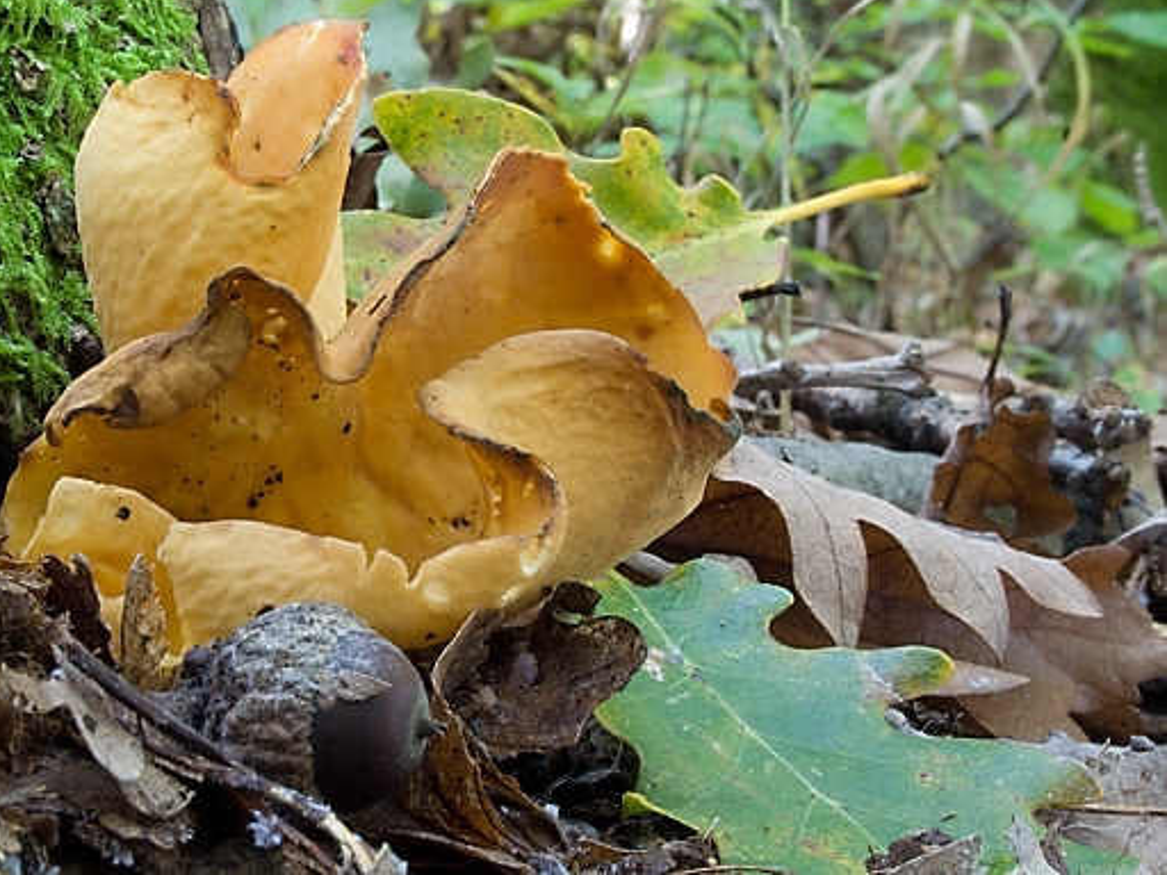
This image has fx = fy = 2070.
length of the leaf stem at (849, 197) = 23 mm.
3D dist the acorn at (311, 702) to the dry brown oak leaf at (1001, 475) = 153 mm.
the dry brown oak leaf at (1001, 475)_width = 24 mm.
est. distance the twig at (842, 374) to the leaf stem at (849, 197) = 45 mm.
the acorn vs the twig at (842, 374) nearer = The acorn.
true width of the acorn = 17 mm.
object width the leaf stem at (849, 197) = 2 mm.
